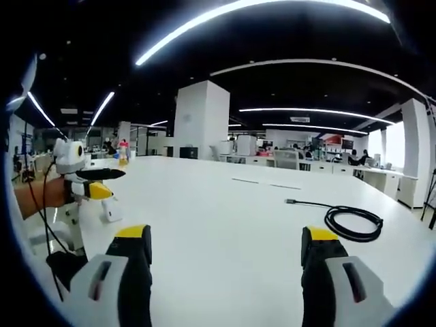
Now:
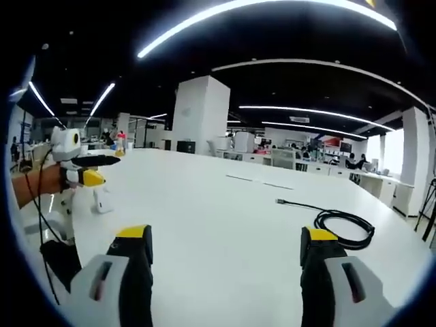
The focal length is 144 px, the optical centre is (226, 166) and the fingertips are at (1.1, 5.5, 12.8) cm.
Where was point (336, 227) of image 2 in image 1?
[345, 222]
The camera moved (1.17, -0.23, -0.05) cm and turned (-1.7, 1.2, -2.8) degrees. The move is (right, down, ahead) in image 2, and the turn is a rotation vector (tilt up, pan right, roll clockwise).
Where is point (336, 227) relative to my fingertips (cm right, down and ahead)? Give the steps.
Same point in image 1: (345, 222)
Lens distortion: too large to triangulate
Depth by eye ≈ 21.0 cm
Right of the camera ≈ 22.5 cm
Down from the camera ≈ 12.6 cm
From the fingertips = (right, down, depth) − fingertips = (22.5, 12.6, 21.0) − (1.1, 5.5, 12.8) = (21.4, 7.1, 8.2) cm
Would the fingertips close on that exact spot? no
